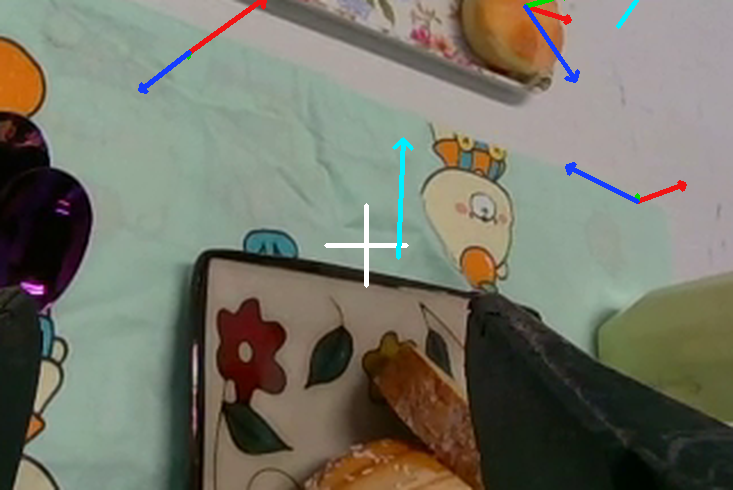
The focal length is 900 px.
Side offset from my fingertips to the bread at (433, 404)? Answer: 6.4 cm to the right, roughly.
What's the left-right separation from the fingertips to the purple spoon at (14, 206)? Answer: It comes to 8.6 cm to the left.
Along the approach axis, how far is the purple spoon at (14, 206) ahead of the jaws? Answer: About 11.1 cm.
